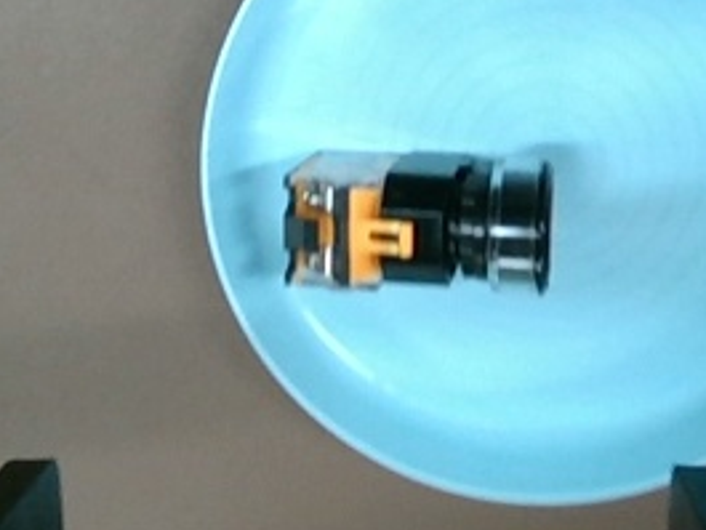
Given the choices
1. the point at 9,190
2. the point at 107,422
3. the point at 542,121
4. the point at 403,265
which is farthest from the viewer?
the point at 107,422

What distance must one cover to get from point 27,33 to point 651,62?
6.77 inches

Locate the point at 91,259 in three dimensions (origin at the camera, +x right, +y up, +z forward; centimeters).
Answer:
(-7.5, 0.2, 30.6)

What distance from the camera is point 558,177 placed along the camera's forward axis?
11.19 inches

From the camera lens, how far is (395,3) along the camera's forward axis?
0.272 metres

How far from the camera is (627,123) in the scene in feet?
0.911

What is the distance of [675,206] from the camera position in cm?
28.3

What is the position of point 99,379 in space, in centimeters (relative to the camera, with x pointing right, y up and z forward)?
(-7.4, -3.3, 31.8)

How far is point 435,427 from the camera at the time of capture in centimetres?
30.4

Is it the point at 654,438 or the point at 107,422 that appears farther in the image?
the point at 107,422

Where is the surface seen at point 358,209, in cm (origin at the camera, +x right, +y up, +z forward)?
(0.2, 1.4, 25.6)

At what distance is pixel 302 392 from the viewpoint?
0.958 feet

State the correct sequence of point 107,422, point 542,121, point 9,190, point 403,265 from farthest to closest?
point 107,422 → point 9,190 → point 542,121 → point 403,265

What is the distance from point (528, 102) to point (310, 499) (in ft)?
0.452

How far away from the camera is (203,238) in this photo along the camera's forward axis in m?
0.302

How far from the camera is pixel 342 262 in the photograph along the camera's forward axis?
0.260m

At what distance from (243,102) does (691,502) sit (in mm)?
172

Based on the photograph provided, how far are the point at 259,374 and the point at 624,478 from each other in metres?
0.109

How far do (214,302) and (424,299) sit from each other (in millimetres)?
61

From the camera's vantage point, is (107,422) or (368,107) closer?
(368,107)

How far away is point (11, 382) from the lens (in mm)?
320

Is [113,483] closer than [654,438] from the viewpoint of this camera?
No

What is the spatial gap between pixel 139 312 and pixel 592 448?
0.449ft
